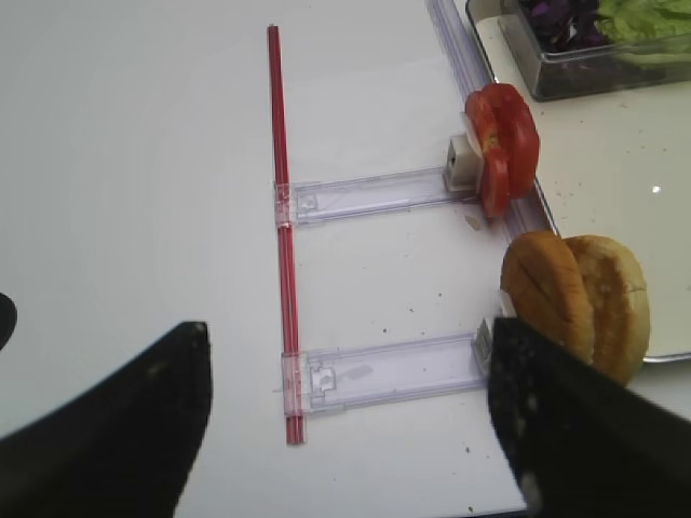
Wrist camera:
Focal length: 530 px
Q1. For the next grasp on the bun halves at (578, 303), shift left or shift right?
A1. right

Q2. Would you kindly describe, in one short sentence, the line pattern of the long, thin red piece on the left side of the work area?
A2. It looks like narrow red stripes running lengthwise side by side.

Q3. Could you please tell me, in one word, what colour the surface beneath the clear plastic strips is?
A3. White

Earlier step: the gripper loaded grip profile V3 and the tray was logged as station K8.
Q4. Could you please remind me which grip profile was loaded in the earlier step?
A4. Grip profile V3

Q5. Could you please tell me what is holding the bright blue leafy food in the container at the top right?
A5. The leafy food is green and purple, not blue; it's in a clear container.

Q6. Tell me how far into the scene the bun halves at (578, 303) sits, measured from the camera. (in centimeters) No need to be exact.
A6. 25 cm

